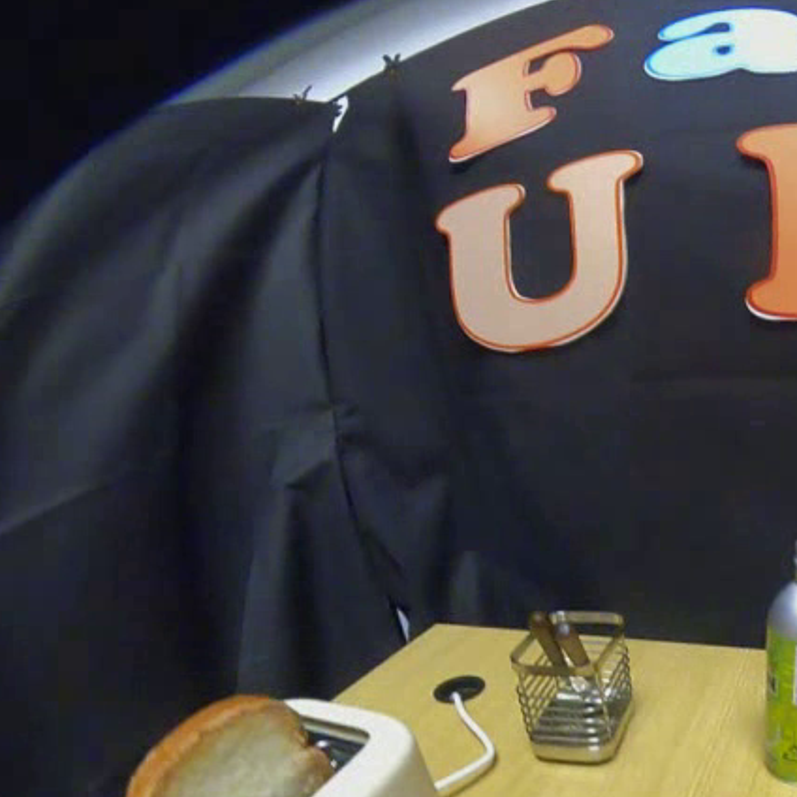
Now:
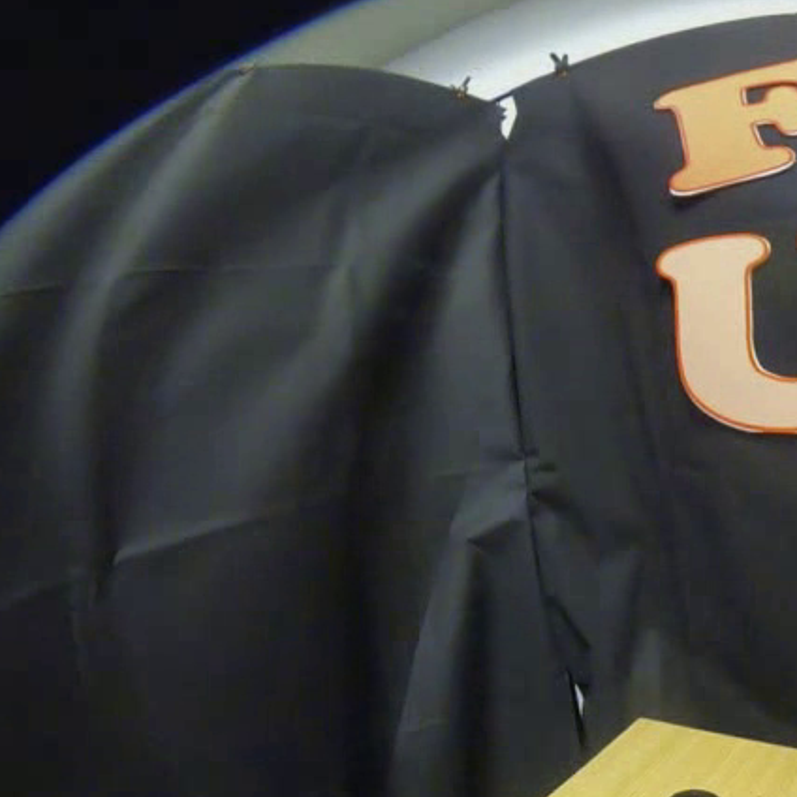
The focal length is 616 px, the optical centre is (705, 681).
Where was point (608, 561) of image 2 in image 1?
[416, 490]
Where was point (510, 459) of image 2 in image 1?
[320, 409]
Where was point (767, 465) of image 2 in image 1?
[533, 379]
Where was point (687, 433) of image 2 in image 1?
[473, 364]
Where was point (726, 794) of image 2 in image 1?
[491, 676]
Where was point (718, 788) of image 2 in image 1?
[486, 673]
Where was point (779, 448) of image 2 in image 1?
[539, 362]
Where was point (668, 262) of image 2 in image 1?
[444, 218]
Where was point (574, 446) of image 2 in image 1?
[375, 390]
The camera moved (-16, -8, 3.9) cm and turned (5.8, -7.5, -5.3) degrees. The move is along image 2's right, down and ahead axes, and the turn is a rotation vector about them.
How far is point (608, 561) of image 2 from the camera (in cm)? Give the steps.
Match in image 1: (416, 490)
Lens distortion: too large to triangulate
Depth ≈ 87.1 cm
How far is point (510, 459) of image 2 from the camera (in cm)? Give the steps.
Match in image 1: (320, 409)
Lens distortion: too large to triangulate
Depth ≈ 76.6 cm
